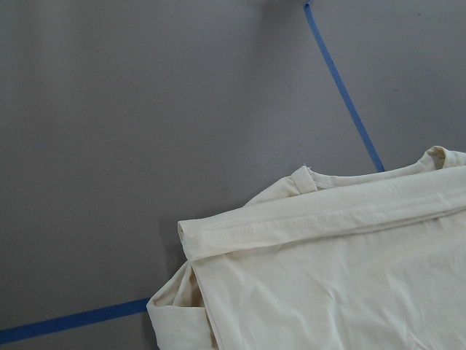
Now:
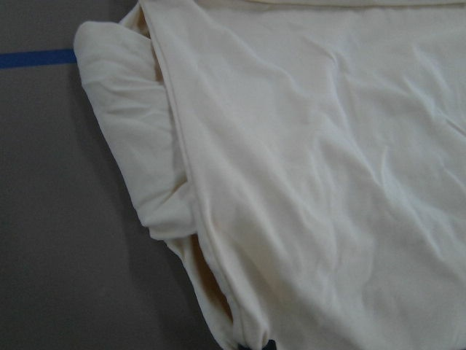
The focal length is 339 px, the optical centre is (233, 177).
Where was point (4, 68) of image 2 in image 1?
[95, 325]
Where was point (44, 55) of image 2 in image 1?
[123, 310]
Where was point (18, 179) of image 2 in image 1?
out of view
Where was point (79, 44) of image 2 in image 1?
[157, 320]
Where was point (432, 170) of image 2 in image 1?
out of view
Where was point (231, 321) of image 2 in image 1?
out of view
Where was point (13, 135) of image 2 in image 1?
out of view
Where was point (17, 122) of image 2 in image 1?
out of view
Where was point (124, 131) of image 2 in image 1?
out of view
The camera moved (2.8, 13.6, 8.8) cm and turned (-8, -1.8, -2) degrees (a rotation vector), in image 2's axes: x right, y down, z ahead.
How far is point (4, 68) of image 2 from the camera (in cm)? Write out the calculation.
Same point in image 1: (95, 325)
Lens distortion: small
Without the rotation = (95, 325) rotated by (8, 1.8, 2) degrees = (109, 266)
Shift in y = 266 − 68 = 198 px
Pixels from centre = 266 − 177 = 89 px
Depth = (focal length × move down − pixels from centre × move ahead) ÷ shift = (339 × 13.6 − 89 × 8.8) ÷ 198 = (4610.4 − 783.2) ÷ 198 = 3827.2 ÷ 198 = 19.3 cm
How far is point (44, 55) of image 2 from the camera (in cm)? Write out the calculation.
Same point in image 1: (123, 310)
Lens distortion: small
Without the rotation = (123, 310) rotated by (8, 1.8, 2) degrees = (135, 253)
Shift in y = 253 − 55 = 198 px
Pixels from centre = 253 − 177 = 76 px
Depth = (focal length × move down − pixels from centre × move ahead) ÷ shift = (339 × 13.6 − 76 × 8.8) ÷ 198 = (4610.4 − 668.8) ÷ 198 = 3941.6 ÷ 198 = 19.9 cm
